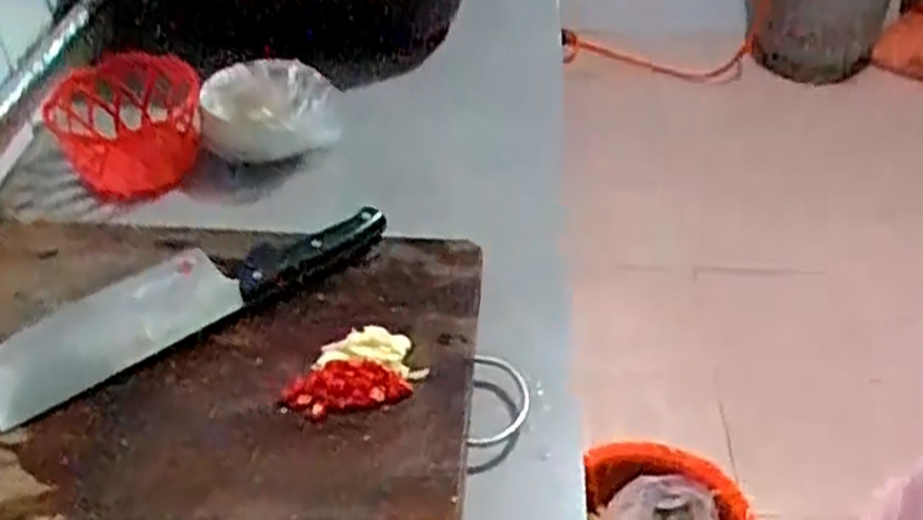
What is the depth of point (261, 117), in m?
0.80
